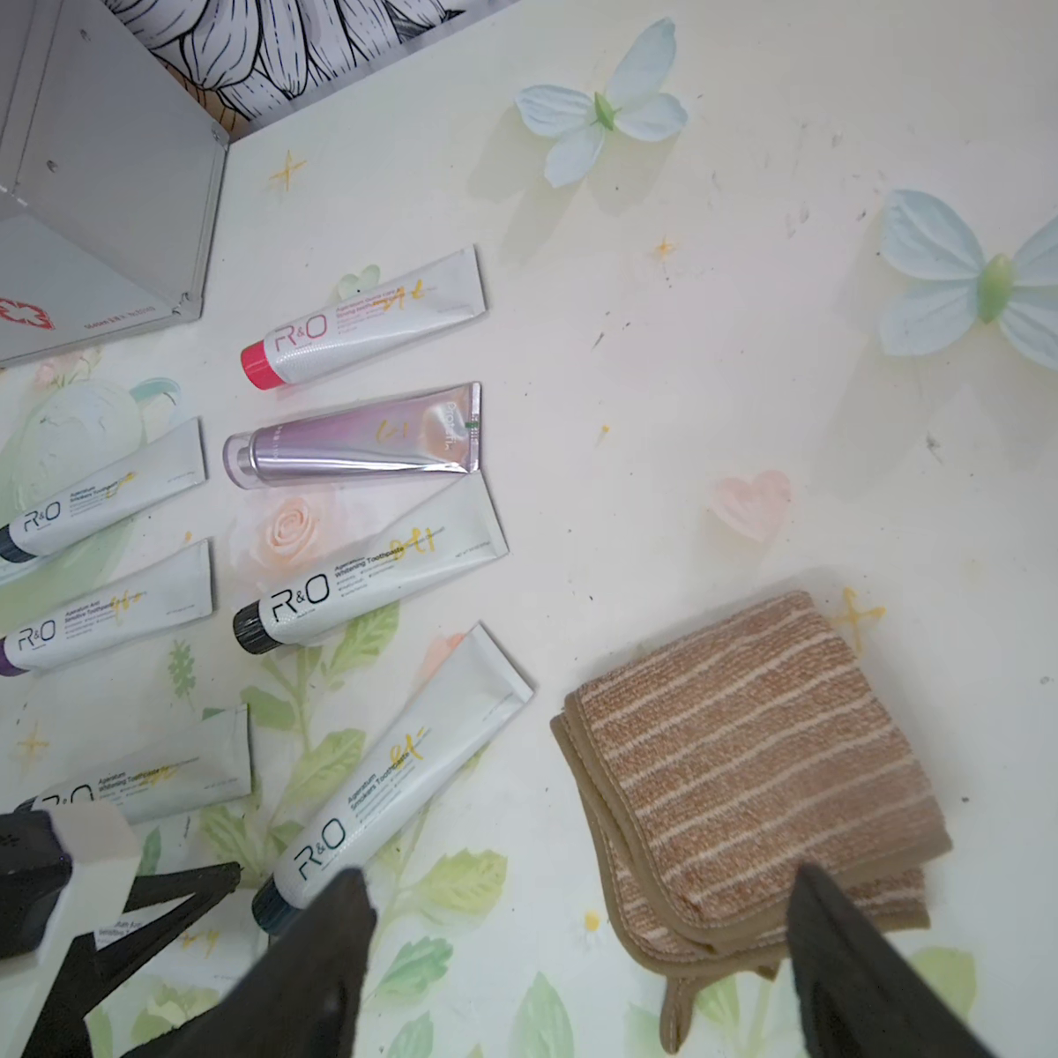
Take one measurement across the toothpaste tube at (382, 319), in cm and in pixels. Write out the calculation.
Real span ≈ 16.9 cm
Endpoints: (247, 376), (480, 278)
Span in pixels = √((480 - 247)² + (376 - 278)²) = 253 px
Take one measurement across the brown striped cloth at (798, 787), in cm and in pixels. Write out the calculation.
Real span ≈ 13.7 cm
Endpoints: (602, 880), (905, 738)
Span in pixels = √((905 - 602)² + (880 - 738)²) = 335 px
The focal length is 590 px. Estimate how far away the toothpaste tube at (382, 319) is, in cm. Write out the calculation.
Distance from the camera = focal length · real span / span in pixels = 590 · 16.9 / 253 = 39.4 cm
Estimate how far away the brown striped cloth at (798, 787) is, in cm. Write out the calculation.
Distance from the camera = focal length · real span / span in pixels = 590 · 13.7 / 335 = 24.1 cm
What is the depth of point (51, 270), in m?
0.404
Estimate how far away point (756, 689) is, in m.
0.248
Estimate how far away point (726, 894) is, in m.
0.238
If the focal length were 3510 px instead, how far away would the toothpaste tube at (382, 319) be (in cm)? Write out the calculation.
Distance from the camera = focal length · real span / span in pixels = 3510 · 16.9 / 253 = 234.5 cm
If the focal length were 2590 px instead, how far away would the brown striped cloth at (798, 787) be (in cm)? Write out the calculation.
Distance from the camera = focal length · real span / span in pixels = 2590 · 13.7 / 335 = 105.9 cm
